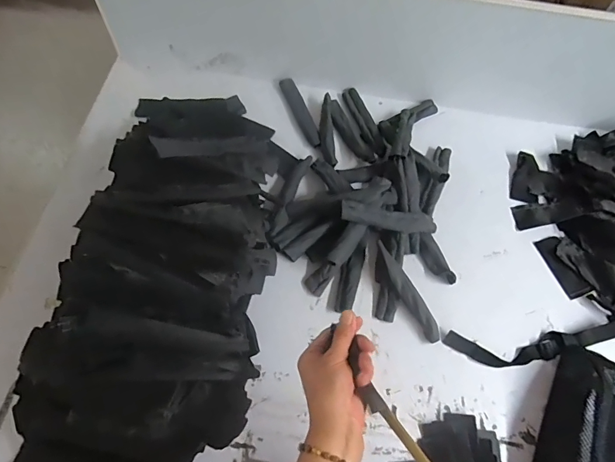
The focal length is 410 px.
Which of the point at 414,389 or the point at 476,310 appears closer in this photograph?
the point at 414,389

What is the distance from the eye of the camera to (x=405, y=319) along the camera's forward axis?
703mm

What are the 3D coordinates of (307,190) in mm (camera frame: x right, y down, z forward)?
(0, -79, 803)

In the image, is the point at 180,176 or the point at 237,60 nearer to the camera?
the point at 180,176

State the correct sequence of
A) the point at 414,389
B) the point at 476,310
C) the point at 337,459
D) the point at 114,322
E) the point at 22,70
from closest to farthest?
1. the point at 337,459
2. the point at 114,322
3. the point at 414,389
4. the point at 476,310
5. the point at 22,70

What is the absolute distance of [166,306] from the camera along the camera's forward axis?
0.501 metres

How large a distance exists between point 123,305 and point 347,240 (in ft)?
1.225

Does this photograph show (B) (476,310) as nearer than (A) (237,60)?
Yes

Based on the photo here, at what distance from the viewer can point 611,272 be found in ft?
2.494

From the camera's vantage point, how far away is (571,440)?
59.6 cm

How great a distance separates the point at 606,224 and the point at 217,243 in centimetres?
71.5

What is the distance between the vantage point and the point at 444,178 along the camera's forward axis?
31.06 inches

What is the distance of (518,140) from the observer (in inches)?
35.88

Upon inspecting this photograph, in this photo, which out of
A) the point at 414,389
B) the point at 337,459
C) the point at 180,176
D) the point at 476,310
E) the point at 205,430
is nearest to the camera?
the point at 337,459

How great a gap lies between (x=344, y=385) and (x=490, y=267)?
1.502 feet

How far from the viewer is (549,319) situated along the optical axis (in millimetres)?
735

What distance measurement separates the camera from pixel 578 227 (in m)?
0.785

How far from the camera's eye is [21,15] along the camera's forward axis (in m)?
2.135

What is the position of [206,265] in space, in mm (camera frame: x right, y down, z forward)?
(-129, 44, 526)

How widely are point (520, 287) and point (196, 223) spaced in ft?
1.952

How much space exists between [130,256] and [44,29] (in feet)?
7.539

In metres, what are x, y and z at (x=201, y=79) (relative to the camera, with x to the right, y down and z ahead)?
(-0.244, -0.346, 0.942)

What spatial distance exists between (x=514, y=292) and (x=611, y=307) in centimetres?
16.3
